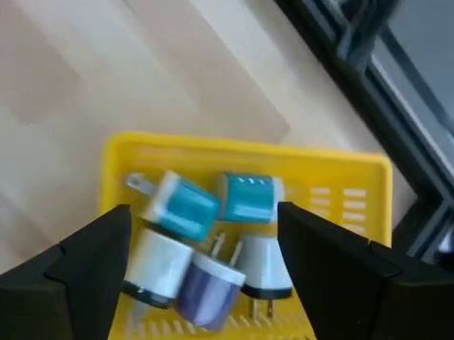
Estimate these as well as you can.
distance gripper fingertips→the blue charger block located at (182, 208)?
[1] 5 centimetres
[2] 7 centimetres
1
distance gripper fingertips→the yellow tray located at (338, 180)?
[1] 7 centimetres
[2] 12 centimetres
[3] 21 centimetres
2
